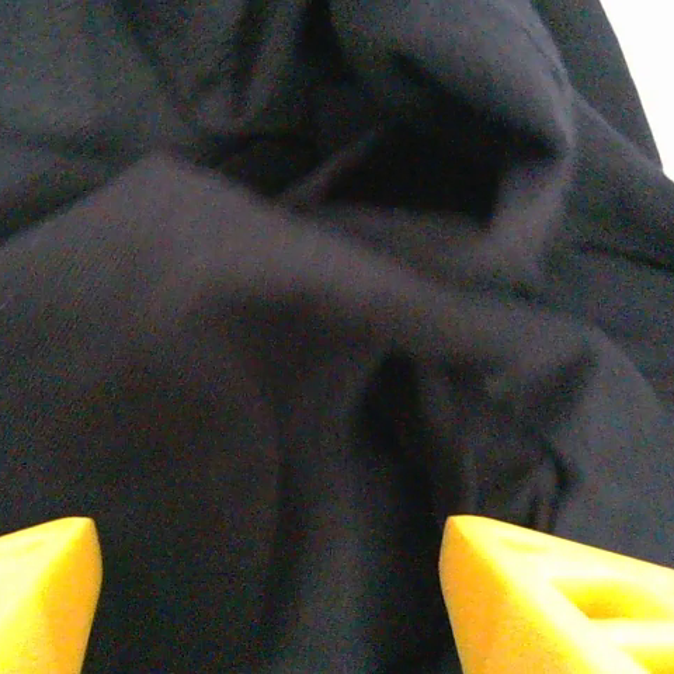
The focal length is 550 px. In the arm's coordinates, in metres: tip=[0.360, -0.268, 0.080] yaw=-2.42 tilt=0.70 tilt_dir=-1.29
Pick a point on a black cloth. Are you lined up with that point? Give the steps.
Black cloth: pixel (263, 287)
Going straight down, the gripper lands at: (245, 533)
Offset right in the image ≈ 0.000 m
Offset up in the image ≈ 0.047 m
Image right, in the arm's axes = (cos(yaw), sin(yaw)) = (cos(-2.42), sin(-2.42)) = (-0.751, -0.661)
Image up, in the arm's axes = (-sin(yaw), cos(yaw)) = (0.661, -0.751)
Move = offset right · image right + offset up · image up = 0.000 · (-0.751, -0.661) + 0.047 · (0.661, -0.751) = (0.031, -0.035) m
Target = tip + move = (0.360, -0.268) + (0.031, -0.035) = (0.391, -0.303) m
Distance to move = √(0.031² + (-0.035)²) = 0.047 m
Lined up (within 0.02 m)? 0.047 ≥ 0.02, so no
